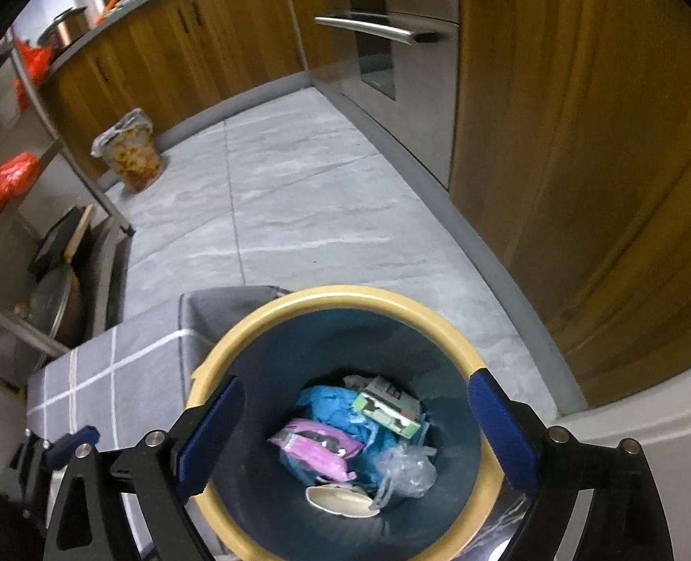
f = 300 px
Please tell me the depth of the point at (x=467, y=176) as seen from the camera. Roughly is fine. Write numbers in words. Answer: Forty-two centimetres
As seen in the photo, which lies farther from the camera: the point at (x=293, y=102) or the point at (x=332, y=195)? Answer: The point at (x=293, y=102)
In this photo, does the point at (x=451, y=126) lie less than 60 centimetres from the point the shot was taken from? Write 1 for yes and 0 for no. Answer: 1
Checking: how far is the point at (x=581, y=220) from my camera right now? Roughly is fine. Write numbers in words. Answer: Twenty-three centimetres
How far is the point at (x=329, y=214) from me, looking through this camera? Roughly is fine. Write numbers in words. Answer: Sixty-nine centimetres
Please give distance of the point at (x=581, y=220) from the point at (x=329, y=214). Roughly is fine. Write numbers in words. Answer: Fifty-four centimetres
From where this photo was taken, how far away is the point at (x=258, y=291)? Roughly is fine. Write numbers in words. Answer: Thirty-nine centimetres
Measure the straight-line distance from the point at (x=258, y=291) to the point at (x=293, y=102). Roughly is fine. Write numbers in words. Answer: One hundred ten centimetres
